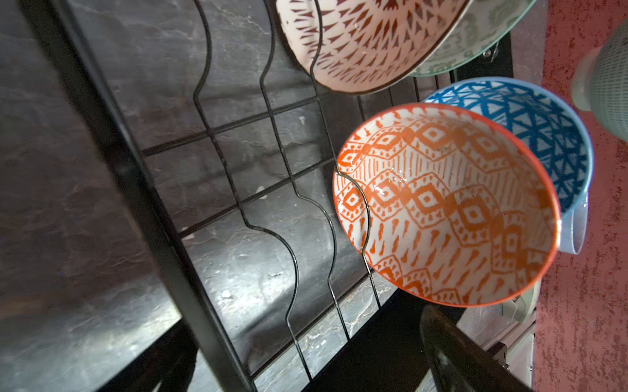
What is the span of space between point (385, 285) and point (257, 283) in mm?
131

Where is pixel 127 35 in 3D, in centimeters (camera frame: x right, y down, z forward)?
(-9.0, -7.3, 10.8)

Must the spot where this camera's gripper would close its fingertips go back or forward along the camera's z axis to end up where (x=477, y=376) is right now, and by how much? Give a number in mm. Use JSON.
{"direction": "back", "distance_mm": 30}

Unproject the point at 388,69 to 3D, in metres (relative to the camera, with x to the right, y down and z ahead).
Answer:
(0.049, -0.075, 0.141)

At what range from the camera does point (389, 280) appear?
0.167 m

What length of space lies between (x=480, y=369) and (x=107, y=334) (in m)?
0.158

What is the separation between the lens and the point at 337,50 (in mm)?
153

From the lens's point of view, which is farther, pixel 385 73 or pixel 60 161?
pixel 385 73

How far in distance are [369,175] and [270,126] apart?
0.080 m

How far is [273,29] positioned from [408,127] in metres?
0.105

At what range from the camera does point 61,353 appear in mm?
102

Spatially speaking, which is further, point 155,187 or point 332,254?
point 332,254

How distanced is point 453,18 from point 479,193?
0.094 metres

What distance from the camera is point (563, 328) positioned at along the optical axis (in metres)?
0.476

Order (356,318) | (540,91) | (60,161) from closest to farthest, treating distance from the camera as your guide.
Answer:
(60,161), (540,91), (356,318)

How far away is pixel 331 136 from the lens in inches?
6.93

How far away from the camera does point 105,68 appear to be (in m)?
0.104

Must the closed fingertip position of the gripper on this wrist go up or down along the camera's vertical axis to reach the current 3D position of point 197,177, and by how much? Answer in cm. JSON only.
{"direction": "up", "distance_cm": 6.0}

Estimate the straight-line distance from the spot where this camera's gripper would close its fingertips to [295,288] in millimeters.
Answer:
72

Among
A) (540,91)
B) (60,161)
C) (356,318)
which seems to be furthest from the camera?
(356,318)

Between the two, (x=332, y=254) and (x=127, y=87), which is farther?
(x=332, y=254)

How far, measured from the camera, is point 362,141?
15.2 centimetres

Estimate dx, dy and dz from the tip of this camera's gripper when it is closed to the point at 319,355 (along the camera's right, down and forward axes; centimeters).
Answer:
(0.8, 7.2, 8.6)

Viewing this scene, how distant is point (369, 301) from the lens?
208mm

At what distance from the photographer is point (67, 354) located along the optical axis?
0.103m

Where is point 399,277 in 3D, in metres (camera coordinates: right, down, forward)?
(0.066, 0.057, 0.164)

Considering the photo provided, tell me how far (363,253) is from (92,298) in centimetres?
16.4
